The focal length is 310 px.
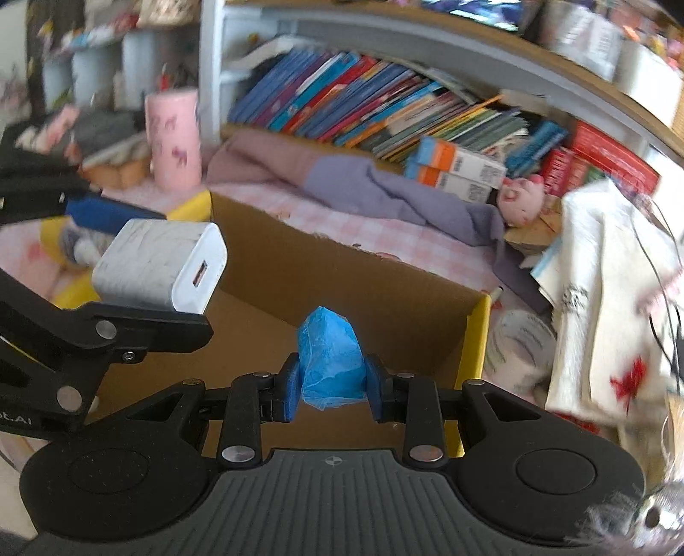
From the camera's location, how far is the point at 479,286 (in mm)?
386

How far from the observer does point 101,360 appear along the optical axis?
0.074 m

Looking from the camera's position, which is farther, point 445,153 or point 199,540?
point 445,153

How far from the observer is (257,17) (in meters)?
0.488

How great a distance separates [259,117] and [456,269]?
19.48 inches

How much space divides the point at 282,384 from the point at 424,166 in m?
0.461

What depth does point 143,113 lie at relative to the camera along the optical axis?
24.27 inches

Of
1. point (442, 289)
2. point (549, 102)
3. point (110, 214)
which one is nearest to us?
point (110, 214)

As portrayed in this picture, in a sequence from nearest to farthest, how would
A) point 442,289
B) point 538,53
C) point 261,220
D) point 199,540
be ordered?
point 199,540
point 442,289
point 261,220
point 538,53

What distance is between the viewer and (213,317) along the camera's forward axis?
11.57 inches

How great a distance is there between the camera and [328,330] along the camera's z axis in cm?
13.5

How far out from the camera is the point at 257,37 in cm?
55.6

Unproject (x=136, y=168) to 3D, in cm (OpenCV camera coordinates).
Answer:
(-33.9, -20.1, 45.5)

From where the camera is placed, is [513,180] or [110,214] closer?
[110,214]

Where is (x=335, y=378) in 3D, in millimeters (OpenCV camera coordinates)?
(2, 37, 122)

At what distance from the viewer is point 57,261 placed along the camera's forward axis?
29.2 centimetres

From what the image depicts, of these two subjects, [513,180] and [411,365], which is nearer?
[411,365]

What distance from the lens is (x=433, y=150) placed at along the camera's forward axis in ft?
1.455

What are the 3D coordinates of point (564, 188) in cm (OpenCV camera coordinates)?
(42.0, -17.3, 44.2)

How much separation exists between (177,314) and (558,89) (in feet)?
2.327

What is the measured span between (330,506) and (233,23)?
723 millimetres

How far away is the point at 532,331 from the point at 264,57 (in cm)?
60.5

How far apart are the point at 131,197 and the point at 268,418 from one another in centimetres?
50.0
